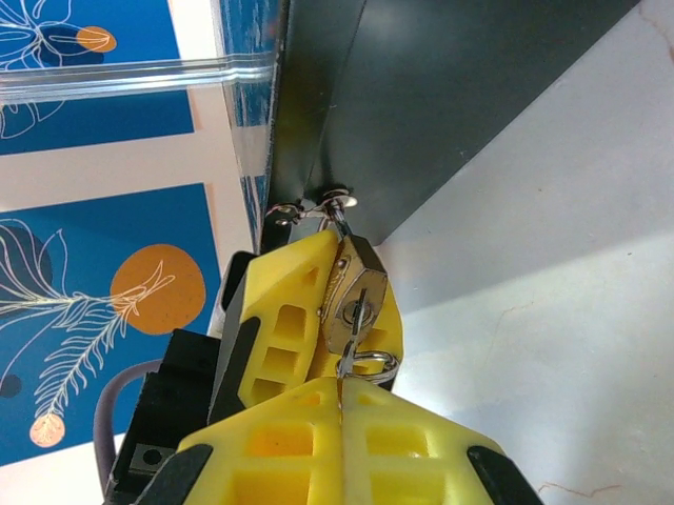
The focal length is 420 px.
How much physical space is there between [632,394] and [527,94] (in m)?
0.093

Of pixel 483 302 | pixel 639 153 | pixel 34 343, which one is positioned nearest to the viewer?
pixel 639 153

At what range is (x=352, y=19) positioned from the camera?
82 mm

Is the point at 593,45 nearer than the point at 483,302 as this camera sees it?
Yes

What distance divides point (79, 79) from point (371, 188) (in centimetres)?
83.7

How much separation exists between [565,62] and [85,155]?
2.772 feet

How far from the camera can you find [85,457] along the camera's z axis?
26.14 inches

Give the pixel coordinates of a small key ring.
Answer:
(371,364)

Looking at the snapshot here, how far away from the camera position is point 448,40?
94 millimetres

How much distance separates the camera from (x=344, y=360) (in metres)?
0.127

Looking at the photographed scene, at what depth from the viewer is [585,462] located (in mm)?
139

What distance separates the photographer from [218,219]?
30.90 inches

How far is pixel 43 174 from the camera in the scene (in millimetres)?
740

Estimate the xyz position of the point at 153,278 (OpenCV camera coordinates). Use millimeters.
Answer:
(-325, 46, 736)

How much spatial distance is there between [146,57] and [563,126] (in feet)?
2.862

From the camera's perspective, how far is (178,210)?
773 millimetres

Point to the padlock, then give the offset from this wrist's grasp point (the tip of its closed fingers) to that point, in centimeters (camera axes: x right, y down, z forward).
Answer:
[353, 285], offset (0.4, -2.4, 2.1)

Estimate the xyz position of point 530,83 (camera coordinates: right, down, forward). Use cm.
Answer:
(5.7, -4.9, 12.0)

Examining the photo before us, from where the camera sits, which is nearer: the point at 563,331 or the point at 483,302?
the point at 563,331
